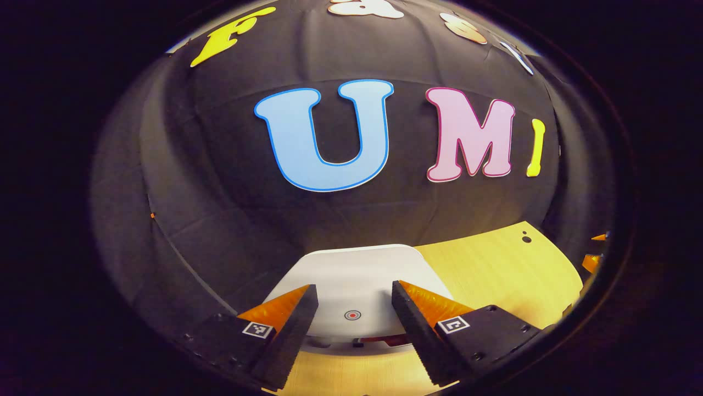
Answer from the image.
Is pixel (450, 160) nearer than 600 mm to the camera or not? yes
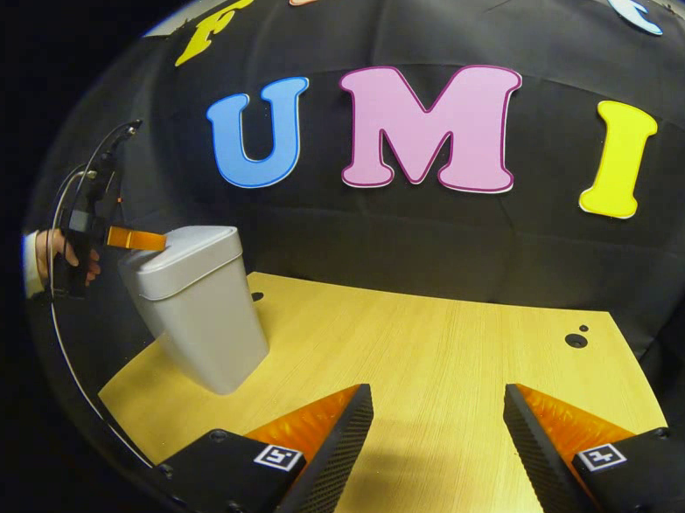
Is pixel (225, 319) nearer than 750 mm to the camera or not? yes
